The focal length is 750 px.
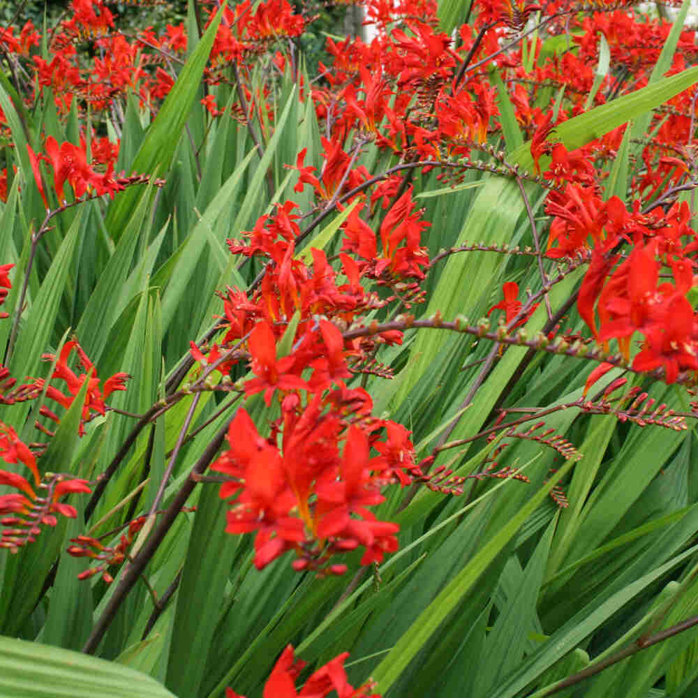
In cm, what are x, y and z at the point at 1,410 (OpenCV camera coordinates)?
(-43, 8, 92)

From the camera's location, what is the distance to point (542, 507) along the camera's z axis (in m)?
1.09

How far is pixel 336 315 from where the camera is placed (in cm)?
66

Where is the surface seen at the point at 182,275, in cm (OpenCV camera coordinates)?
(-28, -12, 125)

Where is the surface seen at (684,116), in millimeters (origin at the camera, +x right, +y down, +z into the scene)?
(741, -513, 1655)

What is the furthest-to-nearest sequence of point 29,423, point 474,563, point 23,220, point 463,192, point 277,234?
point 463,192, point 23,220, point 277,234, point 29,423, point 474,563

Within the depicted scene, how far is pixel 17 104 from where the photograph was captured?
1703mm

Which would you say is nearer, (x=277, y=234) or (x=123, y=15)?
(x=277, y=234)

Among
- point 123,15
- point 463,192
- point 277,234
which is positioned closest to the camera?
point 277,234

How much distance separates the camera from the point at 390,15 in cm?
229

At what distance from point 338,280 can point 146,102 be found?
1.48 metres

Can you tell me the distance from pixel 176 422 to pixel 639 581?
573mm

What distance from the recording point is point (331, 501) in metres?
0.47

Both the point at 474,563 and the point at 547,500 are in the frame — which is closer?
the point at 474,563

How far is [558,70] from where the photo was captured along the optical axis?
242 cm

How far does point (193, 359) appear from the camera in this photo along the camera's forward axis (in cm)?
101

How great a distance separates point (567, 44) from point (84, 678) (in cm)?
235

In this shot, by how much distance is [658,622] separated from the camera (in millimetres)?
664

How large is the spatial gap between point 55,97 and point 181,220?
984mm

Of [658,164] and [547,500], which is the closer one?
[547,500]

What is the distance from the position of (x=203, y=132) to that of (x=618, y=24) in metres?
1.27

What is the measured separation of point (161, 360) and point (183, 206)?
78cm

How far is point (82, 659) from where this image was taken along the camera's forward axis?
481 millimetres
